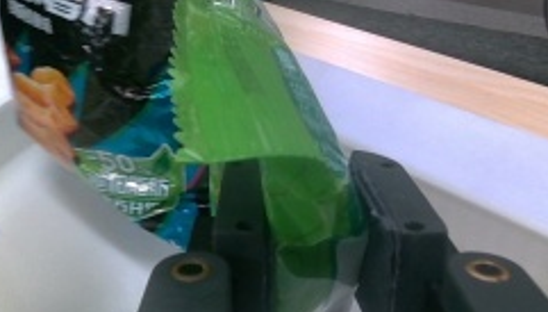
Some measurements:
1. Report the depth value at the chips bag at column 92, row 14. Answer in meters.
0.177m from the camera.
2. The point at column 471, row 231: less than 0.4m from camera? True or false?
True
